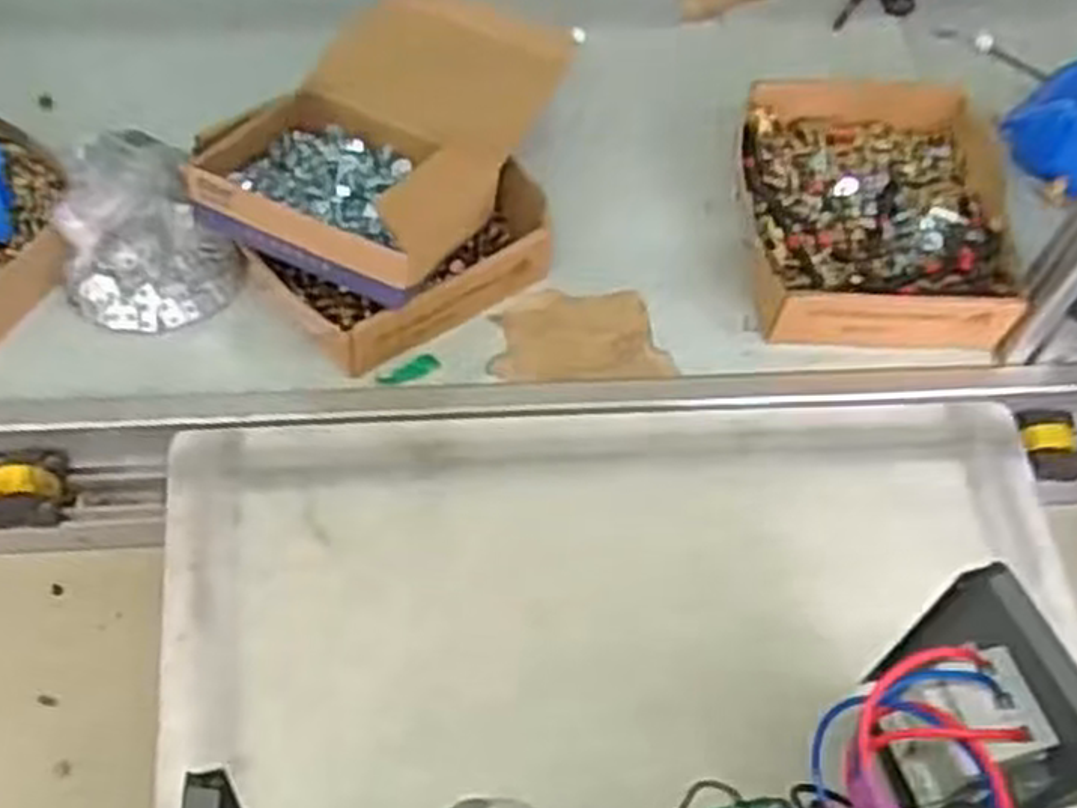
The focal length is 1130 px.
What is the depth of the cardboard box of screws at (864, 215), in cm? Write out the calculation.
Edge pixels: (743, 203), (1007, 203)
True size ~ 20.2 cm
Apparent size = 1007 - 743 = 264 px
Depth = focal length * true size / apparent size = 1130 * 20.2 / 264 = 86.5 cm
